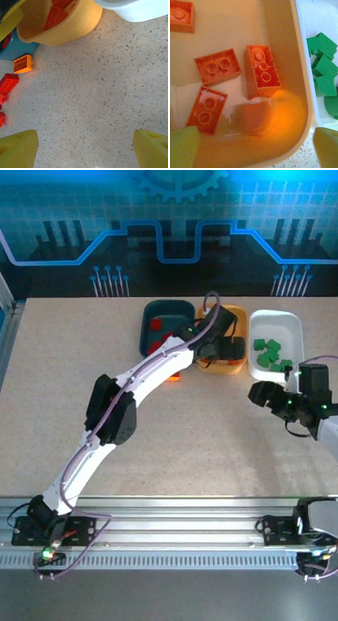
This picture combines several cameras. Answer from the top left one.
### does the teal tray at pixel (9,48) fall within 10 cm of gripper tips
No.

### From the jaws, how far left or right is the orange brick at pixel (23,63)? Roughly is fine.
14 cm to the left, approximately.

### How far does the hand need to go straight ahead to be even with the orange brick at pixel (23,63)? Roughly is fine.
Looks like 24 cm.

